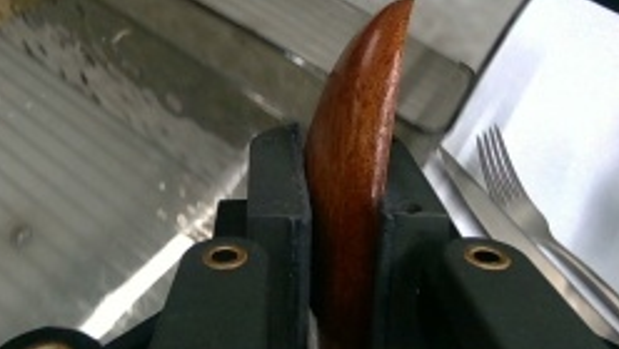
Prompt: Based on this photo, what's the distance between the spot at [532, 21] and the brown wooden utensil @ [358, 148] in cm? Reply in plain English. Don't guess: give n/a if it isn't shown.
Response: As the crow flies, the spot at [532, 21] to the brown wooden utensil @ [358, 148] is 36.0 centimeters.

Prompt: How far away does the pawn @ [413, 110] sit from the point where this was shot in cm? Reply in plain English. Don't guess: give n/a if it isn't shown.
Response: n/a

